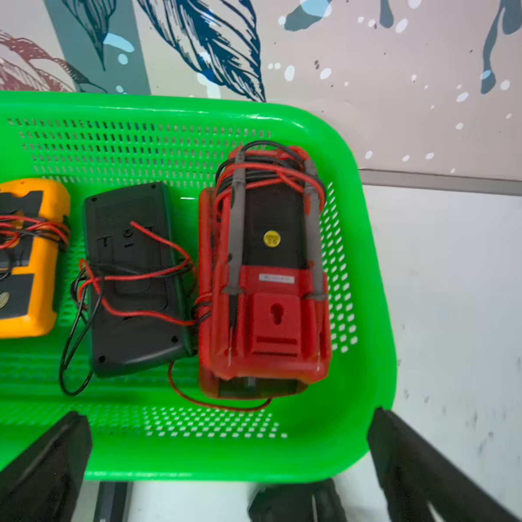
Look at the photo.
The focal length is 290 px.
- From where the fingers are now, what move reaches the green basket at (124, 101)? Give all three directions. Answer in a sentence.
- For the jaws to reach the green basket at (124, 101), they need to travel 9.4 centimetres left, 8.8 centimetres up and 23.1 centimetres forward.
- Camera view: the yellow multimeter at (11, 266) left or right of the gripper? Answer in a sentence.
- Measured against the claw, the yellow multimeter at (11, 266) lies left.
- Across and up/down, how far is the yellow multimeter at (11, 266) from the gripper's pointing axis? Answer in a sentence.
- The sideways and vertical offset from the gripper's axis to the yellow multimeter at (11, 266) is 18.4 centimetres left and 2.8 centimetres down.
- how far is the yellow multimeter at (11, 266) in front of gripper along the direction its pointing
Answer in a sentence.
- Moving straight along its axis, the tool tip reaches the level of the yellow multimeter at (11, 266) after 15.4 centimetres.
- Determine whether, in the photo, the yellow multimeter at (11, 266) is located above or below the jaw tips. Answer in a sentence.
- The yellow multimeter at (11, 266) appears above the jaw tips in the photo.
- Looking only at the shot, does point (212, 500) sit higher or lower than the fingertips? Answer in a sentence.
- In the shot, point (212, 500) appears lower than the fingertips.
